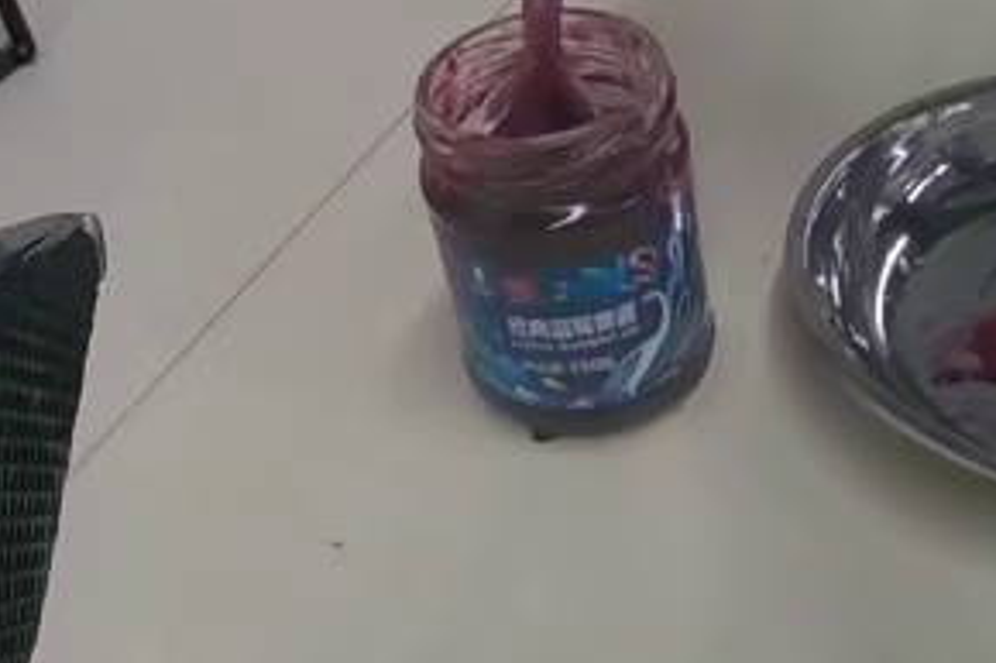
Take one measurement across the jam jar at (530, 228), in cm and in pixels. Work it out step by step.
Physical size ≈ 5.1 cm
Opposite edges: (442, 240), (691, 207)
Apparent size = √((691 - 442)² + (240 - 207)²) = 251 px
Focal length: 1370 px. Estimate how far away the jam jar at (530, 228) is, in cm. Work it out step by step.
Distance = focal length × physical size / apparent size = 1370 × 5.1 / 251 = 27.8 cm
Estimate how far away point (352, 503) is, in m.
0.289
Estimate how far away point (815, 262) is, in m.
0.291
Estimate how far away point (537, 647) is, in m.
0.251
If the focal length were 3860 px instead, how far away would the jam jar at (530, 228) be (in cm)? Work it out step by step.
Distance = focal length × physical size / apparent size = 3860 × 5.1 / 251 = 78.4 cm
